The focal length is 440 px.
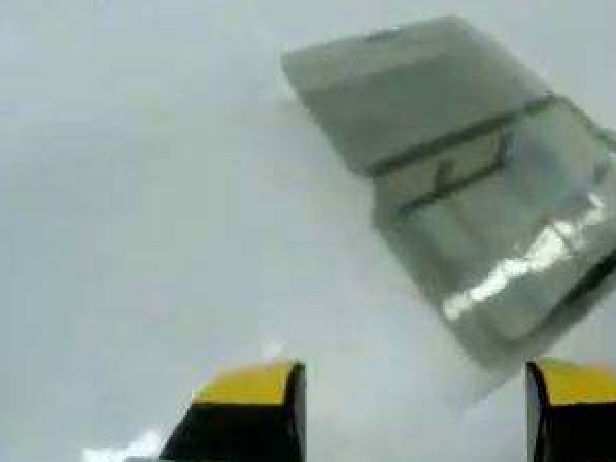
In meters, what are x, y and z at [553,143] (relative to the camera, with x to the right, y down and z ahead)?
(0.177, -0.062, 0.278)

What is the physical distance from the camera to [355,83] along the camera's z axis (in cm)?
29.3

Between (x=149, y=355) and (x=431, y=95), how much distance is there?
0.25 m

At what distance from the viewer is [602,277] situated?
19.5cm

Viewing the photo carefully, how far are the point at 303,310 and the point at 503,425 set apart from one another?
0.12 meters

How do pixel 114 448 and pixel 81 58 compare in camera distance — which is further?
pixel 81 58

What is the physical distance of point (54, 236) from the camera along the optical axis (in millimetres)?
261

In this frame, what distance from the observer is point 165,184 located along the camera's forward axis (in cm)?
28.1

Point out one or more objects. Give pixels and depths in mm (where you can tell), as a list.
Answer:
- white table (81, 192): 279 mm
- clear plastic box (524, 238)

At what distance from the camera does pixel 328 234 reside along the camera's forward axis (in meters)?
0.26

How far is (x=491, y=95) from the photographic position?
281mm

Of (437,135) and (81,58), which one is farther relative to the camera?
(81,58)

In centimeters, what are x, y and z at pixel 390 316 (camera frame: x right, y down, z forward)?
(4.3, 4.7, 23.1)

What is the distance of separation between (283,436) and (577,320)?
21.5 cm

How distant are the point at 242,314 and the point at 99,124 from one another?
0.20m

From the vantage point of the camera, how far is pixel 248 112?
315mm

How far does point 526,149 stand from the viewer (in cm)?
28.5

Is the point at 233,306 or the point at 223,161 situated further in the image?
the point at 223,161
